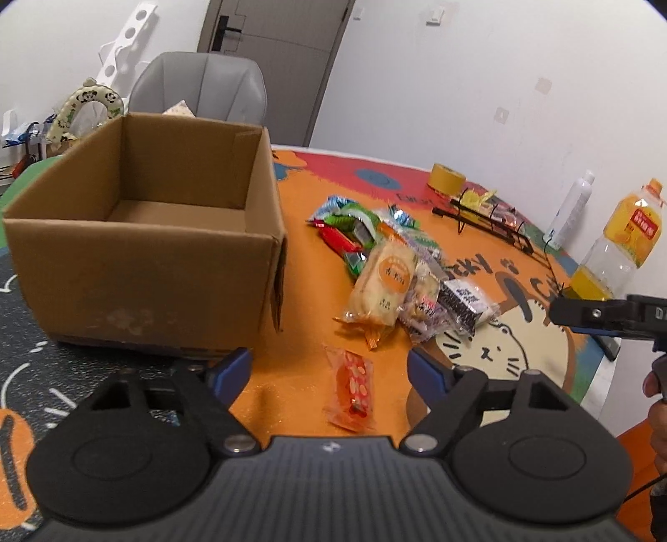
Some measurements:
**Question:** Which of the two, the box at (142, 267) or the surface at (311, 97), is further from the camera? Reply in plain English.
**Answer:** the surface at (311, 97)

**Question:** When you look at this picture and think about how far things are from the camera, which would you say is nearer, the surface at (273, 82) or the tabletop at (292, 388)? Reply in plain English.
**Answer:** The tabletop at (292, 388) is nearer the lens.

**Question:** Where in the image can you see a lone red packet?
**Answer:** (353, 386)

